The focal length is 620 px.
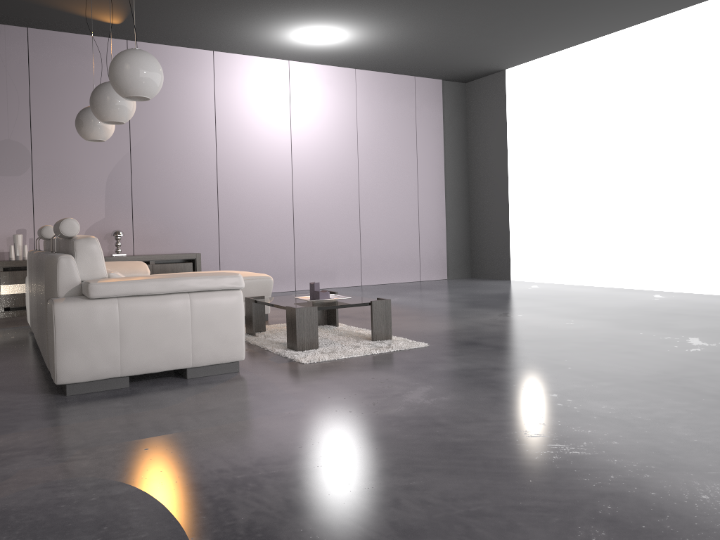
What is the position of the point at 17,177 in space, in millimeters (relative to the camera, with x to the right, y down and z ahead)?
(-3582, -646, 6522)

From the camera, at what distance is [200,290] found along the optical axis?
10.6 ft

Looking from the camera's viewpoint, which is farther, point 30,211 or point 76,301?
point 30,211

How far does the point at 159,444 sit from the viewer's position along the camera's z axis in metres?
2.22

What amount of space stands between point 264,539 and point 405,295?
5.71 m

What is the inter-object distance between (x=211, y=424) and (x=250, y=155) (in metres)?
5.73

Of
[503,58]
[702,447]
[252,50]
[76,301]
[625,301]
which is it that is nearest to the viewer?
[702,447]

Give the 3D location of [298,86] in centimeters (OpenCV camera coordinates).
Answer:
(-81, -200, 816)

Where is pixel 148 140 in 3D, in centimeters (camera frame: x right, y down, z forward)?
(-244, -113, 719)

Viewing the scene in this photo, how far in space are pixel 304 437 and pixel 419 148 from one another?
23.8 feet

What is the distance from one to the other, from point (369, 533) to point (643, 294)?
591 cm

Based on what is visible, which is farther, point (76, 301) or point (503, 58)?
point (503, 58)

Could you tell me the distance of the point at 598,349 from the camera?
3.69 metres

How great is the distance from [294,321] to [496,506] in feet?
7.65

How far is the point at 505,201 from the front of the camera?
893cm

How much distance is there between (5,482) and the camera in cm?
190

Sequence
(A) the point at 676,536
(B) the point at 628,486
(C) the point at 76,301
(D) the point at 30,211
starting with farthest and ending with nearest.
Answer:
1. (D) the point at 30,211
2. (C) the point at 76,301
3. (B) the point at 628,486
4. (A) the point at 676,536

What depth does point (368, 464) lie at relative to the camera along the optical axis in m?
1.97

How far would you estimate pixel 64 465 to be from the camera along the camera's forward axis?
2.03m

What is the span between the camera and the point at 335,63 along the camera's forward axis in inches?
327

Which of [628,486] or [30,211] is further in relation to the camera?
[30,211]

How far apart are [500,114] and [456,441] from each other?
24.4ft

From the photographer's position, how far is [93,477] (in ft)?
6.31
